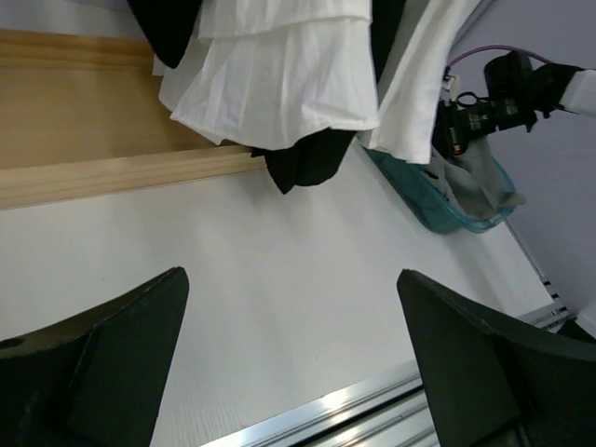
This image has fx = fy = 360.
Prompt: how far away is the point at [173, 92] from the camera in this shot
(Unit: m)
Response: Approximately 0.417 m.

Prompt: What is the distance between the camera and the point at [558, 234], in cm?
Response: Approximately 80.2 cm.

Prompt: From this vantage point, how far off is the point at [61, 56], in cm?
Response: Approximately 51.1 cm.

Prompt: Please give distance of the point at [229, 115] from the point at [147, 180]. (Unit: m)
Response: Approximately 0.240 m.

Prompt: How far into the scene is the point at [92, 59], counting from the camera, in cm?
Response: Approximately 53.4 cm.

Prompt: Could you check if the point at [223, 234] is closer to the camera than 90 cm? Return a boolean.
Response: True

